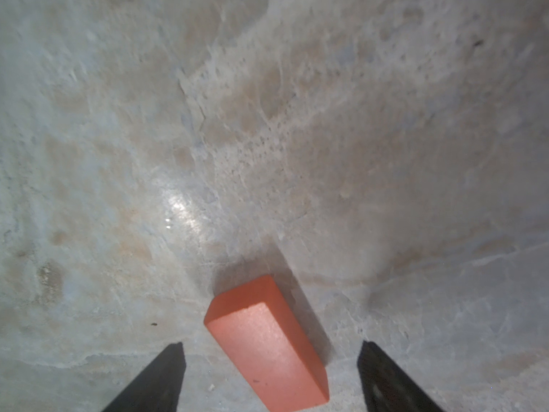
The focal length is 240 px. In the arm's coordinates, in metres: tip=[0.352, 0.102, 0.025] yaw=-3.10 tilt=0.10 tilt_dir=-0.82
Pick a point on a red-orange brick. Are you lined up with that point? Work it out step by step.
Red-orange brick: pixel (267, 346)
Where the gripper would land: (270, 348)
Gap right in the image ≈ -0.002 m
Gap up in the image ≈ 0.000 m
Image right, in the arm's axes = (cos(yaw), sin(yaw)) = (cos(-3.10), sin(-3.10)) = (-0.999, -0.042)
Image up, in the arm's axes = (-sin(yaw), cos(yaw)) = (0.042, -0.999)
Move = gap right * image right + gap up * image up = -0.002 * (-0.999, -0.042) + 0.000 * (0.042, -0.999) = (0.002, 0.000) m
Goal = tip + move = (0.352, 0.102) + (0.002, 0.000) = (0.354, 0.102) m
Distance to move = sqrt(0.002^2 + 0.000^2) = 0.002 m
Lined up (within 0.02 m)? 0.002 < 0.02, so yes
